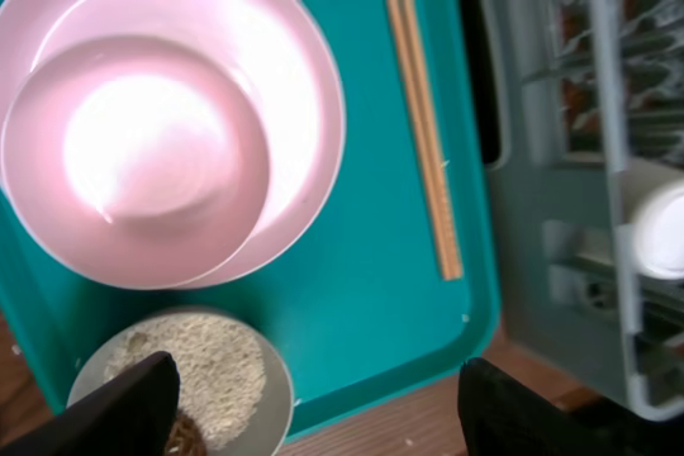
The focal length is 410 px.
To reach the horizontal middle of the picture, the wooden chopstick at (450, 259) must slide left.
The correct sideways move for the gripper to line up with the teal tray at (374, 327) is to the right.
